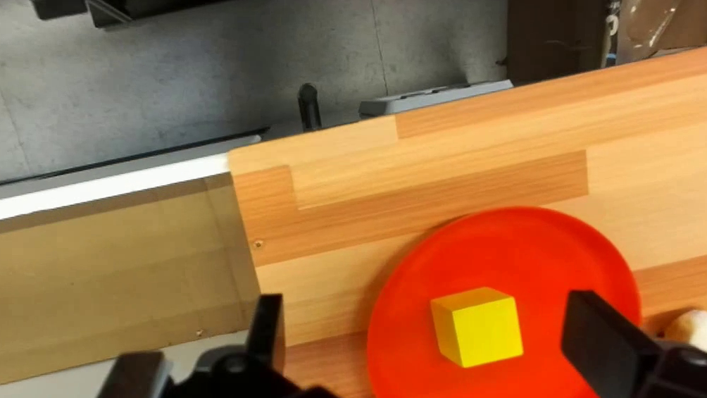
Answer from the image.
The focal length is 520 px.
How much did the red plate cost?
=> The photo can't tell me what the plate cost.
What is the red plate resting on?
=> A wooden surface
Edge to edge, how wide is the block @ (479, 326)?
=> 5.7 centimeters
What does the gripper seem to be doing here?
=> Picking up or placing a yellow block
